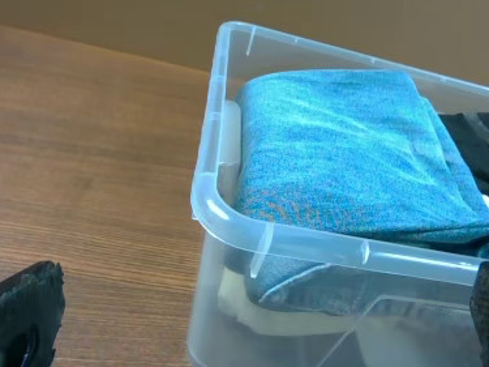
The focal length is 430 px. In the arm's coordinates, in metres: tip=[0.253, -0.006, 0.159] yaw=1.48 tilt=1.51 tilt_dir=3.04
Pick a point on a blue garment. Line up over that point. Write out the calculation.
Blue garment: pixel (355, 170)
Spot straight below the gripper: below the picture
Offset right in the picture: about 0.069 m
Offset up in the picture: about 0.149 m
Picture right, in the arm's axes = (cos(yaw), sin(yaw)) = (cos(1.48), sin(1.48)) = (0.091, 0.996)
Picture up, in the arm's axes = (-sin(yaw), cos(yaw)) = (-0.996, 0.091)
Move = offset right * picture right + offset up * picture up = 0.069 * (0.091, 0.996) + 0.149 * (-0.996, 0.091) = (-0.142, 0.082) m
New position = tip + move = (0.253, -0.006) + (-0.142, 0.082) = (0.111, 0.076) m
Distance to move = sqrt((-0.142)^2 + 0.082^2) = 0.164 m
Lined up before moving (within 0.02 m)? 0.164 >= 0.02, so no
